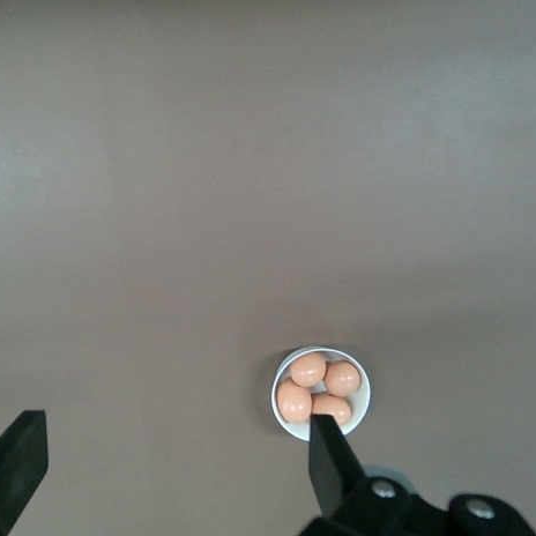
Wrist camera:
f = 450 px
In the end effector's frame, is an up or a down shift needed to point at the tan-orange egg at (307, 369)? You'd move down.
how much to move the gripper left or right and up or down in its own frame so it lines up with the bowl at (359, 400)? You'd move 19.6cm to the right and 15.6cm down.
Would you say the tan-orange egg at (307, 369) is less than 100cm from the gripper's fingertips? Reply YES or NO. YES
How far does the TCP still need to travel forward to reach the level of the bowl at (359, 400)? Estimated 36.6cm.
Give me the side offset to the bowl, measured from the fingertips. 19.6cm to the right.
